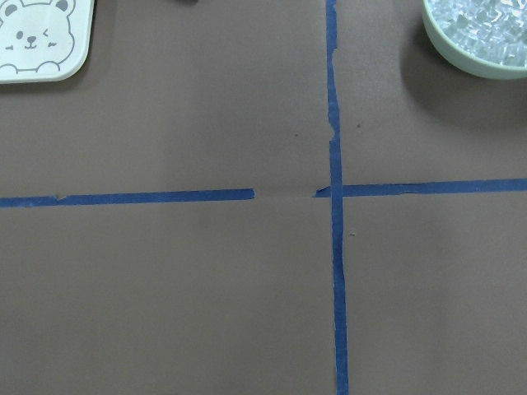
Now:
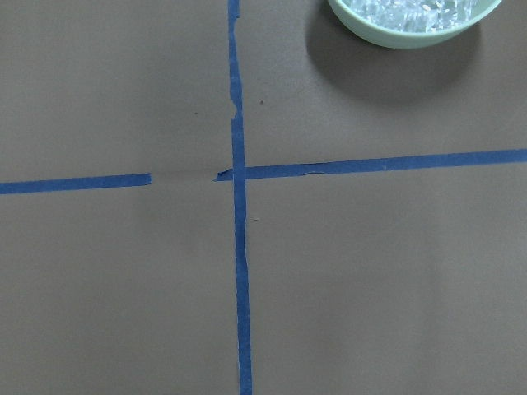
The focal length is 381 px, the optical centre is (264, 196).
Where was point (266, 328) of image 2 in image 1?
[362, 337]
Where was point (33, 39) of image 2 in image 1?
[149, 66]
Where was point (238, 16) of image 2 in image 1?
[336, 46]
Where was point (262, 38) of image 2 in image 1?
[359, 67]
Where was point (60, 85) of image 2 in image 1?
[173, 108]
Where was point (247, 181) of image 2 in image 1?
[344, 198]
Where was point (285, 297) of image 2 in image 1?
[380, 308]
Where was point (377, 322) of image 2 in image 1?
[470, 336]
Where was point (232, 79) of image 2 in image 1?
[330, 104]
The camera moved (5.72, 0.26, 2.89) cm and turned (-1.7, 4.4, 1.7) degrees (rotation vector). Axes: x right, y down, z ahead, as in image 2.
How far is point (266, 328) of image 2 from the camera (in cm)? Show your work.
In image 1: (362, 337)
Lens distortion: small
Without the rotation = (362, 337) rotated by (1.7, -4.4, -1.7) degrees = (334, 320)
Shift in x = 334 - 266 = 68 px
Pixels from centre = 334 - 264 = 70 px
Depth = (focal length * move right - pixels from centre * move ahead) / shift = (381 * 5.72 - 70 * 2.89) / 68 = (2179.32 - 202.3) / 68 = 1977.02 / 68 = 29.1 cm
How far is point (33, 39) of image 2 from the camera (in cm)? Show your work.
In image 1: (149, 66)
Lens distortion: small
Without the rotation = (149, 66) rotated by (1.7, -4.4, -1.7) degrees = (111, 54)
Shift in x = 111 - 33 = 78 px
Pixels from centre = 111 - 264 = -153 px
Depth = (focal length * move right - pixels from centre * move ahead) / shift = (381 * 5.72 - (-153) * 2.89) / 78 = (2179.32 - (-442.17)) / 78 = 2621.49 / 78 = 33.6 cm
